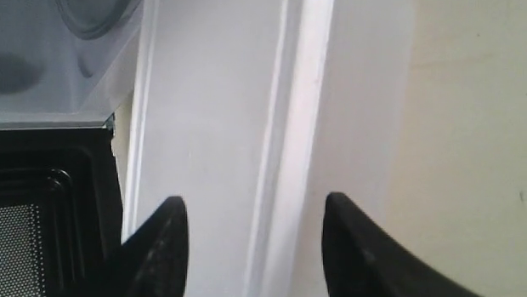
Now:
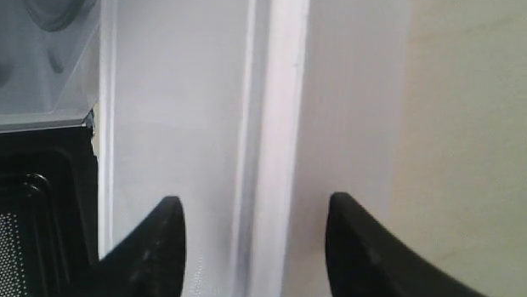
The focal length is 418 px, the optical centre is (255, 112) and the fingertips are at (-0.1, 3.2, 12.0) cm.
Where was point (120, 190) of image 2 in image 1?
[147, 183]
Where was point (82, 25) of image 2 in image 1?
[117, 36]
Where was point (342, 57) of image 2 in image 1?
[352, 78]
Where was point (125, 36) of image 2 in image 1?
[163, 48]
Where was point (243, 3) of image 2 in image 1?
[274, 30]
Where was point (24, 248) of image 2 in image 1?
[43, 238]
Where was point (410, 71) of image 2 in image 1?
[409, 93]
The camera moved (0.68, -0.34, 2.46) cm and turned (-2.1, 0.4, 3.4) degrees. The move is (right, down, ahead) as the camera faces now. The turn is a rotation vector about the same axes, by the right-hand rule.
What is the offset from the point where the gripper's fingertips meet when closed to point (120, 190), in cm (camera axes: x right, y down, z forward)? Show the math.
Match in image 1: (147, 183)
Lens distortion: small
Corrected for the turn = (147, 183) rotated by (2.1, -0.4, -3.4) degrees = (148, 174)
Shift in x = 148 - 120 = 28 px
Pixels from centre = 148 - 255 = -107 px
Depth = (focal length · move right - pixels from centre · move ahead) / shift = (418 · 0.68 - (-107) · 2.46) / 28 = (284.24 - (-263.22)) / 28 = 547.46 / 28 = 19.6 cm
Right of the camera = (x - centre x) · depth / focal length = (120 - 255) · 19.6 / 418 = -6.3 cm
Down from the camera = (y - centre y) · depth / focal length = (190 - 112) · 19.6 / 418 = 3.7 cm
From the fingertips = (right, down, depth) - fingertips = (-6.3, 3.7, 19.6) - (-0.1, 3.2, 12.0) = (-6.2, 0.5, 7.6) cm
Is that point where the fingertips would close? no
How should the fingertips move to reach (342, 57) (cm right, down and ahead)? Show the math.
Match in image 1: (352, 78)
Lens distortion: small
Corrected for the turn = (352, 78) rotated by (2.1, -0.4, -3.4) degrees = (347, 57)
Shift in x = 347 - 342 = 5 px, too small to triangulate
Depth by eye ≈ 15.1 cm
Right of the camera = (x - centre x) · depth / focal length = (342 - 255) · 15.1 / 418 = 3.1 cm
Down from the camera = (y - centre y) · depth / focal length = (57 - 112) · 15.1 / 418 = -2.0 cm
From the fingertips = (right, down, depth) - fingertips = (3.1, -2.0, 15.1) - (-0.1, 3.2, 12.0) = (3.2, -5.2, 3.1) cm
Is that point where the fingertips would close? no
